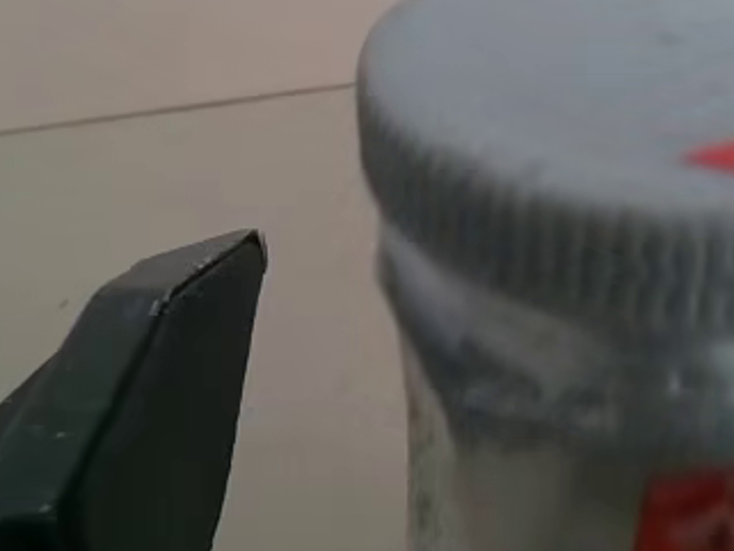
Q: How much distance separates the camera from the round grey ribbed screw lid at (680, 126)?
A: 58 mm.
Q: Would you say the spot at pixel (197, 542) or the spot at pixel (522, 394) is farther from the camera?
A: The spot at pixel (197, 542).
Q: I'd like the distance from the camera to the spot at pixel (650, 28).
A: 67 mm.
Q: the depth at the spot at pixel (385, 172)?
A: 62 mm.
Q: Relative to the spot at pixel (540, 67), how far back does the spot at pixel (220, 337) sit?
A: 24 mm.
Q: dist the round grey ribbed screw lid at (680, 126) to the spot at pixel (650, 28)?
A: 14 mm.
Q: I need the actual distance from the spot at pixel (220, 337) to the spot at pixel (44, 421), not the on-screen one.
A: 23 mm.
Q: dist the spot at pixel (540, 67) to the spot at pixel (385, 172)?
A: 14 mm.
